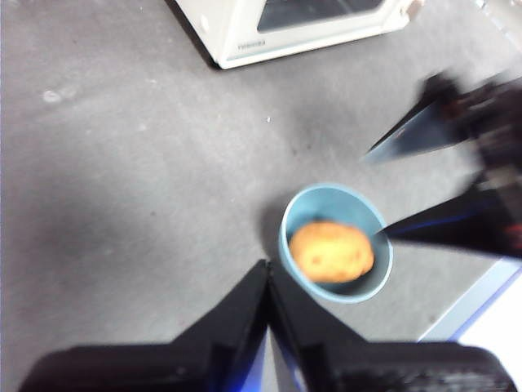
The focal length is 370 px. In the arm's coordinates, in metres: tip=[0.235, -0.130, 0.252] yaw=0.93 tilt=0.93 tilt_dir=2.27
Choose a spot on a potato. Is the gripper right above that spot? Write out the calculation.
Potato: at (332, 251)
Where the gripper would land: (188, 368)
Gap right in the picture ≈ 0.120 m
Gap up in the picture ≈ 0.100 m
Picture right, in the arm's axes = (cos(yaw), sin(yaw)) = (cos(0.93), sin(0.93)) = (0.598, 0.802)
Picture up, in the arm's axes = (-sin(yaw), cos(yaw)) = (-0.802, 0.598)
Move = gap right * picture right + gap up * picture up = 0.120 * (0.598, 0.802) + 0.100 * (-0.802, 0.598) = (-0.008, 0.156) m
Target = tip + move = (0.235, -0.130) + (-0.008, 0.156) = (0.227, 0.026) m
Distance to move = sqrt((-0.008)^2 + 0.156^2) = 0.156 m
Lined up (within 0.02 m)? 0.156 >= 0.02, so no
